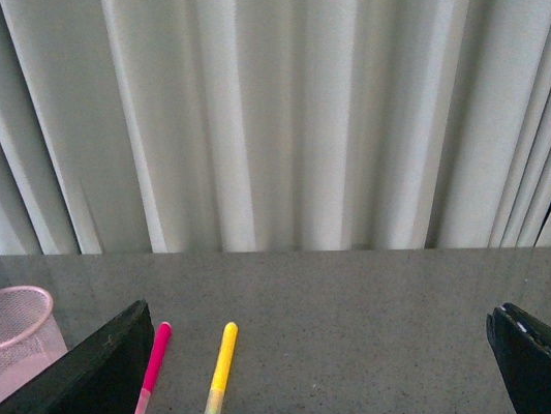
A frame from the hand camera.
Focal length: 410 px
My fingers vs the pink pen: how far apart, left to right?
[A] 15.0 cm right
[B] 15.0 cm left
B
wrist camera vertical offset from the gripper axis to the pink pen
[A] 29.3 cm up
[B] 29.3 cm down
B
